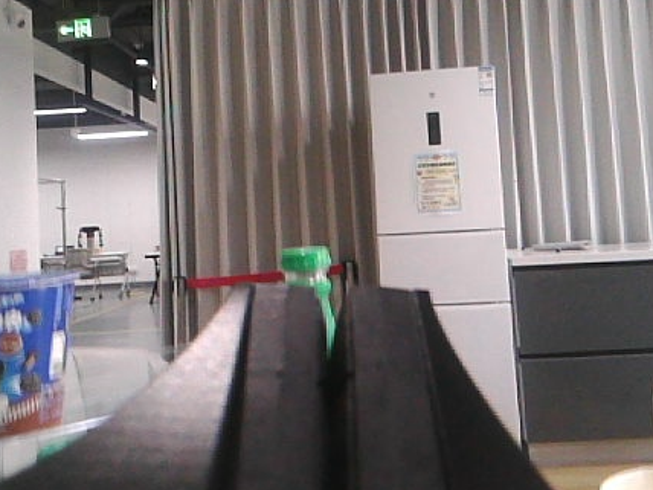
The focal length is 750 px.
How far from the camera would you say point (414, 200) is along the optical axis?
346.2cm

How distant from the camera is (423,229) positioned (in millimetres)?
3462

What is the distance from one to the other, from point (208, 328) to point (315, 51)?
4.261 m

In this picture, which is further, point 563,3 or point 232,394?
point 563,3

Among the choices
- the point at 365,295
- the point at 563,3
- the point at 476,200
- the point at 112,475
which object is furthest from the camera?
the point at 563,3

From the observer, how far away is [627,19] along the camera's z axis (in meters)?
4.062

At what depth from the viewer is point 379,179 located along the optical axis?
347.9 cm

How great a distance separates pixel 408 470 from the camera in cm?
7.7

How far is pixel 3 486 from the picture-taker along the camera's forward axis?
0.234ft

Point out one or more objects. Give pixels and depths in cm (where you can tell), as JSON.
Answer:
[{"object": "blue tub", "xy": [5, 348], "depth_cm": 53.6}, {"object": "green bottle", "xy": [308, 267]}]

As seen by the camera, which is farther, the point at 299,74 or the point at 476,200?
the point at 299,74

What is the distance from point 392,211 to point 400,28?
125.0 centimetres

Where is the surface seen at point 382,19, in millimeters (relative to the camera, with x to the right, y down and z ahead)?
(316, -1277, 4136)

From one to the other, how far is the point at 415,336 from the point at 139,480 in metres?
0.041

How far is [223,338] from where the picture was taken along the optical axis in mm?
95

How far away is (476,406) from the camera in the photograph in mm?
87

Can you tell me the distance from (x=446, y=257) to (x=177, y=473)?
3.431m

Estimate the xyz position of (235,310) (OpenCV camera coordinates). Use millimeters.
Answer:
(-12, 9, 103)
